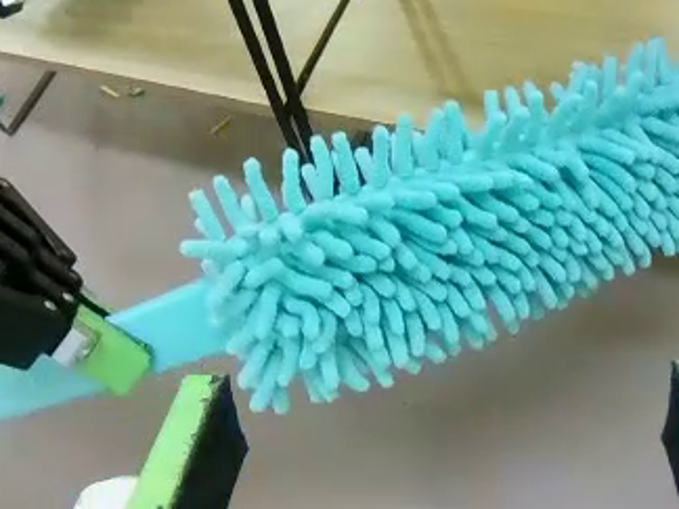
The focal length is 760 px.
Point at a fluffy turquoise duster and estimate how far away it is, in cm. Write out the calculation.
Pixel: (445, 231)
Edges: (440, 109), (519, 325)
Size in pixels = √((519 - 440)² + (325 - 109)²) = 230 px
True size ≈ 10.3 cm
Depth = focal length · true size / size in pixels = 760 · 10.3 / 230 = 34.0 cm
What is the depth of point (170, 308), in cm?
29.8
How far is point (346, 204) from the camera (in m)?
0.31
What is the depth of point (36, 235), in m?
0.28
